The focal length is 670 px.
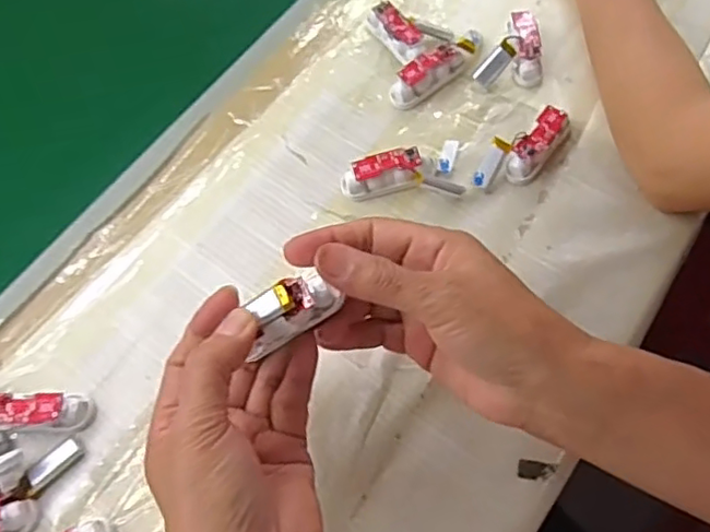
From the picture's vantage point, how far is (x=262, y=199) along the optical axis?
1.494 ft

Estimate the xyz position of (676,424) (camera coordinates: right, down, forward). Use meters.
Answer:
(0.143, 0.070, 0.289)

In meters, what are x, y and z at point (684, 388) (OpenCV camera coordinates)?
(0.146, 0.054, 0.287)

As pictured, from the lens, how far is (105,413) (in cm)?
40.9

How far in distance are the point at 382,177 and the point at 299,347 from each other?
156 millimetres

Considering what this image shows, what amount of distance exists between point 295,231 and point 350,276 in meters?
0.152

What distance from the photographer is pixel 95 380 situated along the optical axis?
416 mm

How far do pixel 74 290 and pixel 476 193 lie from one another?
0.263 m

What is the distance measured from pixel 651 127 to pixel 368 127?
7.42 inches

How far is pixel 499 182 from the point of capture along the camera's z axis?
43.7 cm

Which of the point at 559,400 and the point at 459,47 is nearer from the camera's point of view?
the point at 559,400

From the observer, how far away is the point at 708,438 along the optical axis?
0.939 feet

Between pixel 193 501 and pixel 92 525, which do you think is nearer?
pixel 193 501

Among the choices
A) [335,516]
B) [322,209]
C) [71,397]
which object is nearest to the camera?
[335,516]

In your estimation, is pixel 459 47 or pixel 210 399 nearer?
pixel 210 399

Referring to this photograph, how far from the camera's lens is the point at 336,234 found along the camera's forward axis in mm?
333

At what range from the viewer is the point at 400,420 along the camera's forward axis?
38.3cm

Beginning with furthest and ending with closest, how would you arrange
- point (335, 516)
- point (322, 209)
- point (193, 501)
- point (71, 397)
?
point (322, 209)
point (71, 397)
point (335, 516)
point (193, 501)

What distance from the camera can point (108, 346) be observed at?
16.78 inches

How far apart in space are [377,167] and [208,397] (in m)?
0.204

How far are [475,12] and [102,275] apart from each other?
0.327 meters

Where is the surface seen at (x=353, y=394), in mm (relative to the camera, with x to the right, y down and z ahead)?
(0, 74, 392)

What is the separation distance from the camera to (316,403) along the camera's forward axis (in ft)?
1.286
